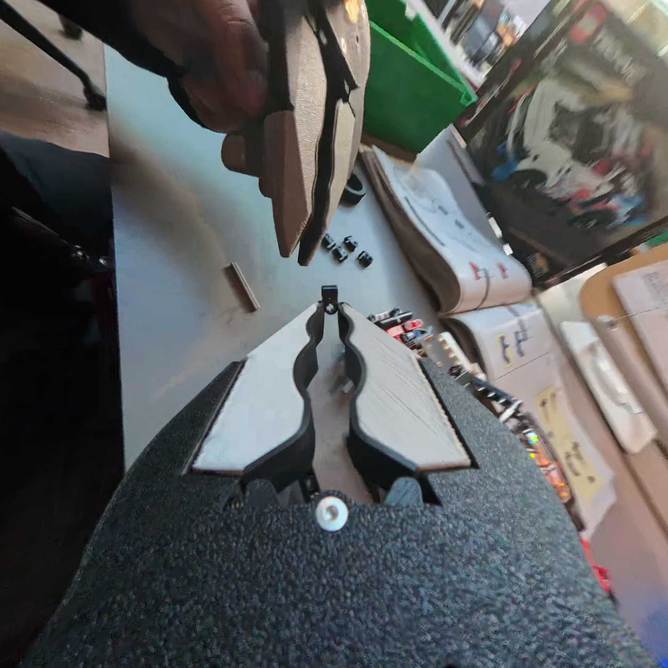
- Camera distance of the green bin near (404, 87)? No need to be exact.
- Around 36 centimeters.
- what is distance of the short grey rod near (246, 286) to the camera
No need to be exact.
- Close to 20 centimeters.
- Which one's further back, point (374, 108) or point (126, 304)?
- Point (374, 108) is more distant.
